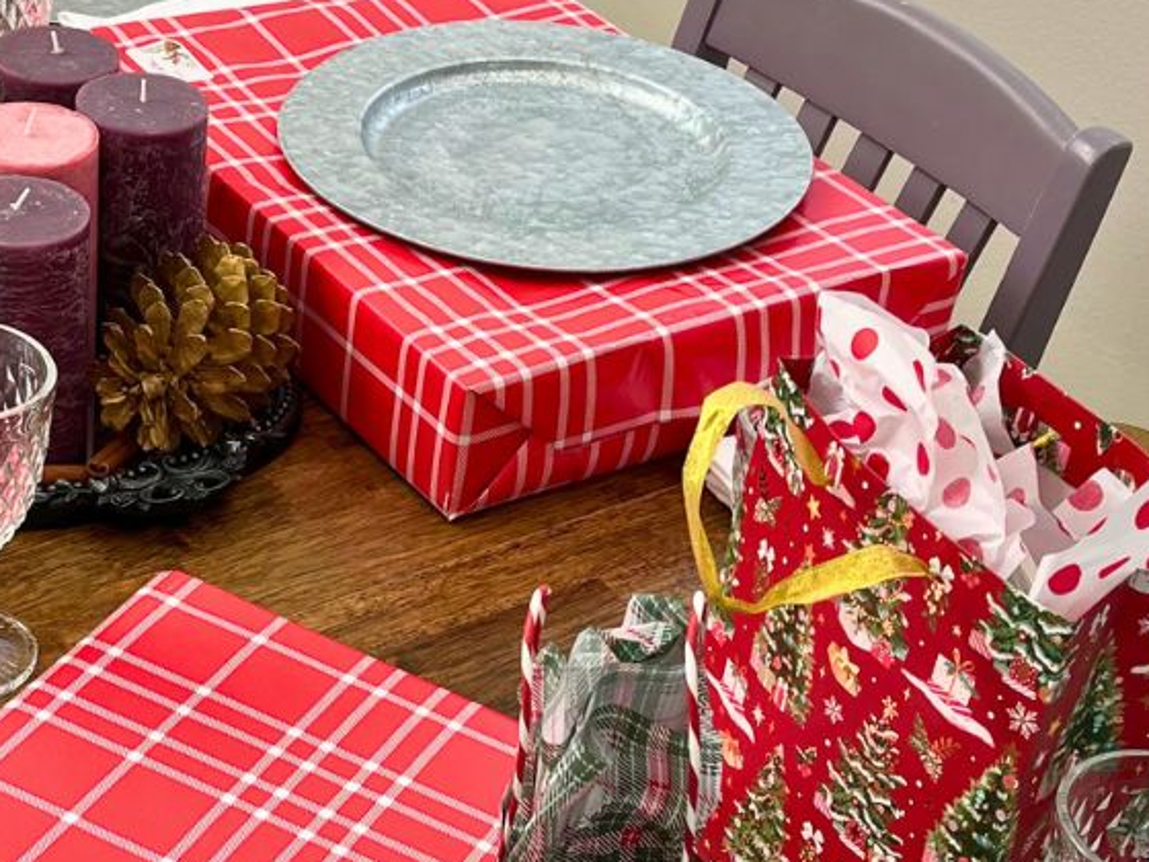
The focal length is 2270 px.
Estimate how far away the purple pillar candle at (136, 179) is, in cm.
116.2
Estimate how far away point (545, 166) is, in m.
1.373
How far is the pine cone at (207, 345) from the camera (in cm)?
118.4
